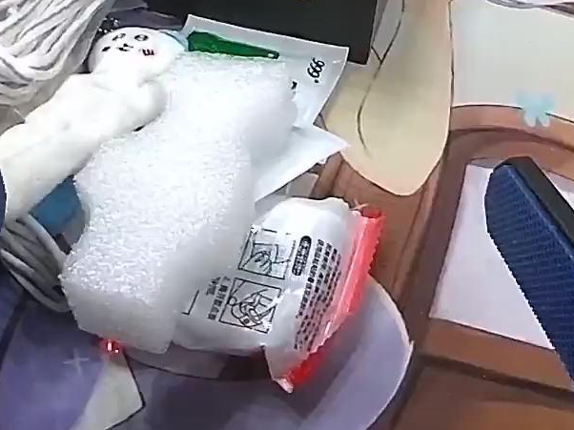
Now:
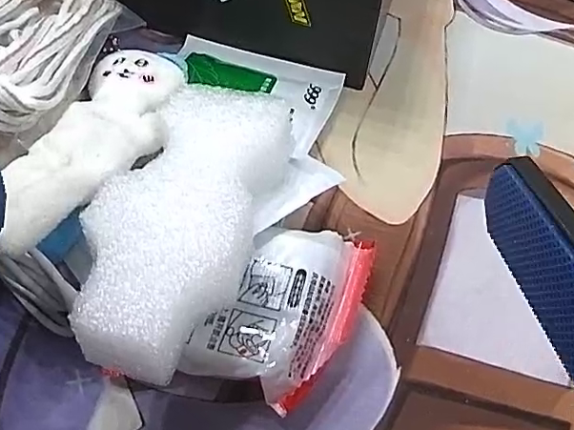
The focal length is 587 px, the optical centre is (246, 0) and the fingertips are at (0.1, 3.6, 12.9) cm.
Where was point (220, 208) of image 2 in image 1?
[218, 166]
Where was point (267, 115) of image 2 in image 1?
[267, 79]
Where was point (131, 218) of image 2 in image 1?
[126, 178]
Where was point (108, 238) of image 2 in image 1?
[102, 198]
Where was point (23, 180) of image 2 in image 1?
[18, 146]
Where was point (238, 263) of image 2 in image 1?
[238, 225]
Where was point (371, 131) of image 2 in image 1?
[376, 103]
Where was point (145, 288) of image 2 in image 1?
[139, 245]
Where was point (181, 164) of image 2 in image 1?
[179, 125]
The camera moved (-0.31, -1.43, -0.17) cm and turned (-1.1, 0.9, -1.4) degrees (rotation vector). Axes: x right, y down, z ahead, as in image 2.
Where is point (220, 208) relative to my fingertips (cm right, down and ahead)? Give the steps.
Same point in image 1: (218, 166)
Lens distortion: too large to triangulate
Depth by eye ≈ 13.9 cm
Right of the camera ≈ -0.7 cm
Down from the camera ≈ 5.2 cm
From the fingertips = (right, down, depth) − fingertips = (-0.7, 5.2, 13.9) − (0.1, 3.6, 12.9) = (-0.8, 1.6, 1.0) cm
Between the fingers? maybe
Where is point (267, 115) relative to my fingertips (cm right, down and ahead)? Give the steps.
Same point in image 1: (267, 79)
Lens distortion: small
With the camera's turn undone = (267, 79) rotated by (1.1, -0.9, 1.4) degrees = (256, 68)
Parallax in y = 68 − 115 = -47 px
Pixels from centre = 68 − 0 = 68 px
Depth = (focal length × move down − pixels from centre × move ahead) / parallax = (587 × (-1.43) − 68 × (-0.17)) / (-47) = (-839.41 − (-11.56)) / (-47) = -827.85 / (-47) = 17.6 cm
Right of the camera = (x − centre x) × depth / focal length = (267 − 246) × 17.6 / 587 = 0.6 cm
Down from the camera = (y − centre y) × depth / focal length = (115 − 0) × 17.6 / 587 = 3.4 cm
From the fingertips = (right, down, depth) − fingertips = (0.6, 3.4, 17.6) − (0.1, 3.6, 12.9) = (0.5, -0.2, 4.7) cm
Between the fingers? no
